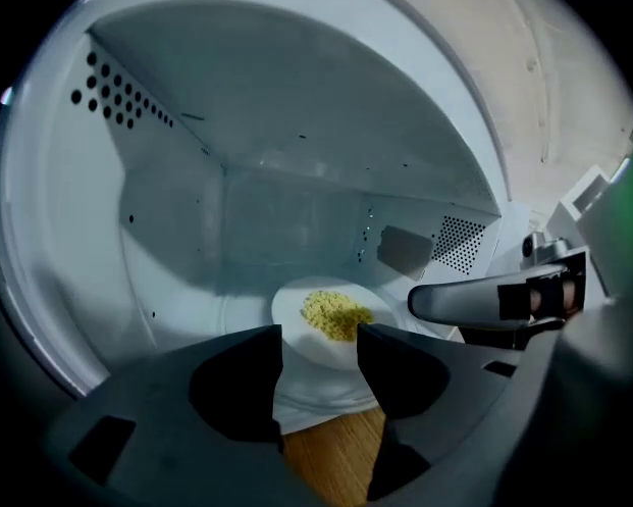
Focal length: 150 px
**Need depth of the white plate from the camera. [centimetres] Round it.**
14 cm

